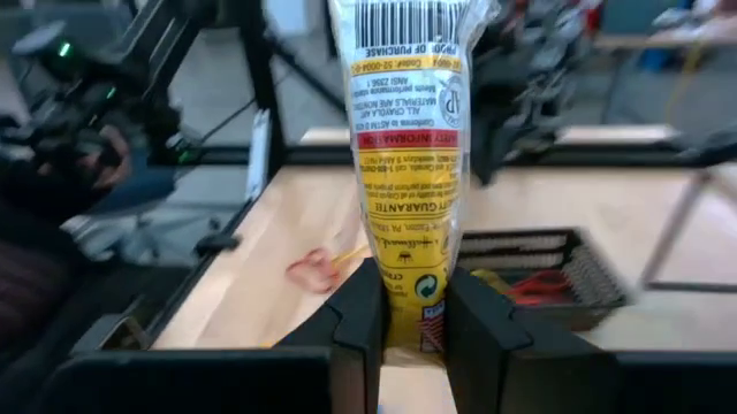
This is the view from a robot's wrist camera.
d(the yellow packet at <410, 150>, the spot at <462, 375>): 4.9 centimeters
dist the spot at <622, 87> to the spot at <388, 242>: 280.5 centimeters
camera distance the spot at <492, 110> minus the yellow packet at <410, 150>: 37.9 centimeters
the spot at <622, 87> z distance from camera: 228.6 centimeters
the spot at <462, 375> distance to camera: 7.8 centimeters
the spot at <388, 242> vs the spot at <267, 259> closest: the spot at <388, 242>
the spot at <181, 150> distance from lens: 73.8 centimeters
